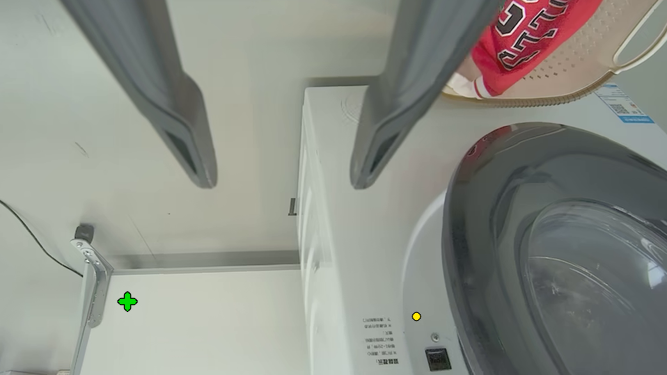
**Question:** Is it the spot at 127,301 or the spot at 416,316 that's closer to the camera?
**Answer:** The spot at 416,316

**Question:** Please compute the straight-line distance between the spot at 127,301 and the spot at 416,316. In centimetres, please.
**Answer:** 83.8 centimetres

